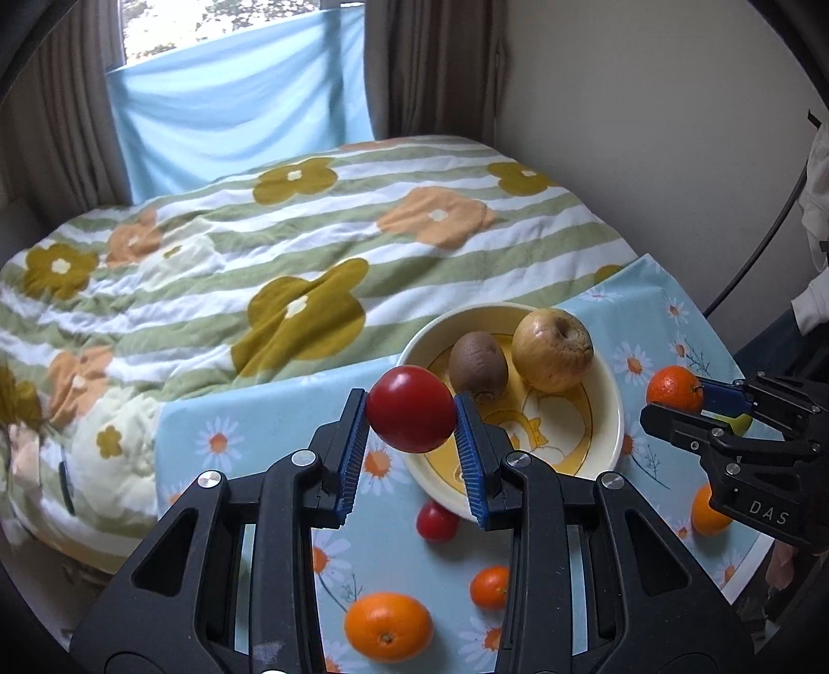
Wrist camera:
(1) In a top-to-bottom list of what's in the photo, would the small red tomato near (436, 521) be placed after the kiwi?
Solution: yes
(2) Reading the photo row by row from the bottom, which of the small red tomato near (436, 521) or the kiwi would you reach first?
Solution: the small red tomato
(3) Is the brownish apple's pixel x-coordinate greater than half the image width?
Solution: yes
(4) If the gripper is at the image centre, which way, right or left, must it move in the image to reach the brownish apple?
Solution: right
